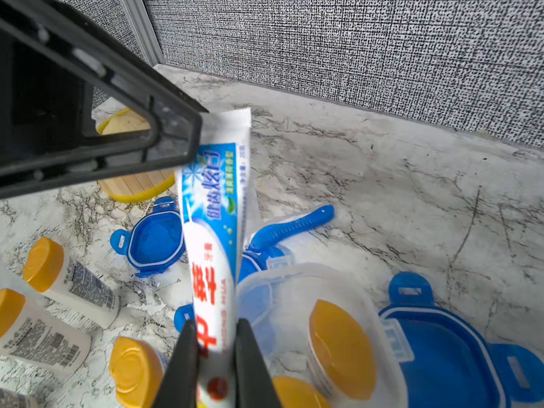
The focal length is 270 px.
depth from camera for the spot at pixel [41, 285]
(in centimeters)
19.9cm
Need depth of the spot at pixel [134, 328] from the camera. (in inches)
11.3in
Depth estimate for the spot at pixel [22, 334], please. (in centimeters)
19.4cm
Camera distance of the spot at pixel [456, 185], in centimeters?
36.2cm
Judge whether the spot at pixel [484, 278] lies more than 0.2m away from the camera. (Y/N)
Y
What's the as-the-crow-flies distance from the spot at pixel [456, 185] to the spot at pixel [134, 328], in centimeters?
39.5cm
